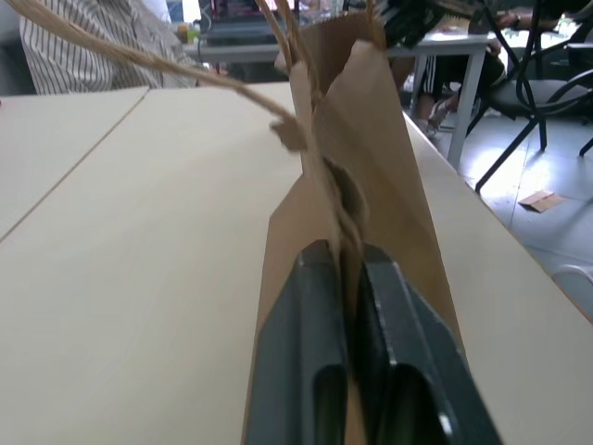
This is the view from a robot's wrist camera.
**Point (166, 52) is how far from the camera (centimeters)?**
Estimated at 90 cm.

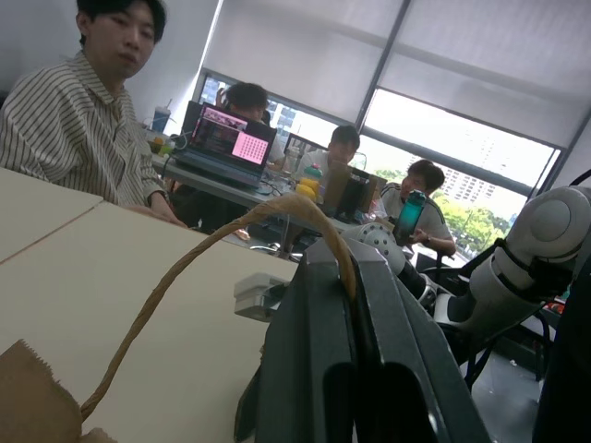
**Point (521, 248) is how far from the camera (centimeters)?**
Estimated at 34 cm.

